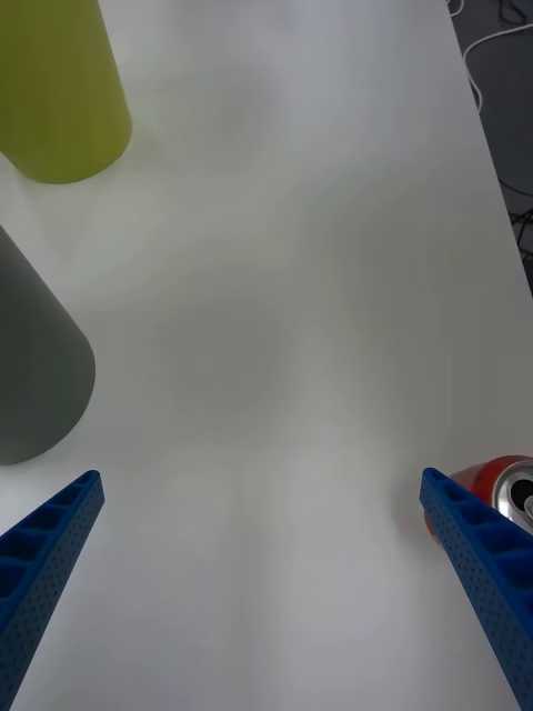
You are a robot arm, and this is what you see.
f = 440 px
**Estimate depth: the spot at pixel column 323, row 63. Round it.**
Around 58 cm.

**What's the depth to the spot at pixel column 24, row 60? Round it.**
Depth: 38 cm.

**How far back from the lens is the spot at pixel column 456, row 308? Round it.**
Estimated at 43 cm.

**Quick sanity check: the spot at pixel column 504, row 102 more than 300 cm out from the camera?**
No.

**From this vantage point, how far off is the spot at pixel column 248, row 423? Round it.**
That's 40 cm.

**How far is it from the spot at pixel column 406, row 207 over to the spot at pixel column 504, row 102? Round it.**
Close to 150 cm.

